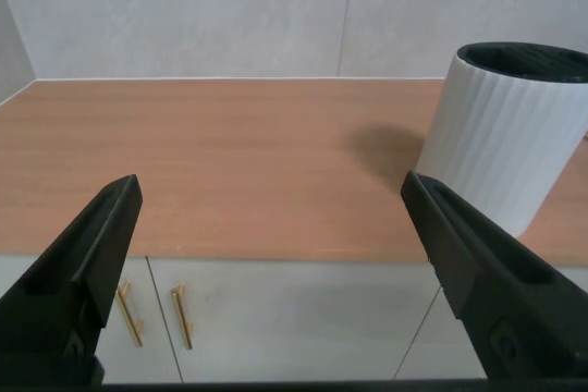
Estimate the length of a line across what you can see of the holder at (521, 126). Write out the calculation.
Actual size ≈ 14.5 cm
Edge pixels: (446, 78), (569, 156)
Size in pixels = √((569 - 446)² + (156 - 78)²) = 146 px
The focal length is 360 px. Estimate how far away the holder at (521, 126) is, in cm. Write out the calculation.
Distance = focal length × actual size / size in pixels = 360 × 14.5 / 146 = 35.8 cm
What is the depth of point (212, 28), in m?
0.814
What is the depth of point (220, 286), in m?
0.480
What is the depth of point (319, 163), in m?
0.559
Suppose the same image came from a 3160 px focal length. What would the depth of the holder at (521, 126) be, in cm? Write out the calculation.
Distance = focal length × actual size / size in pixels = 3160 × 14.5 / 146 = 313.8 cm
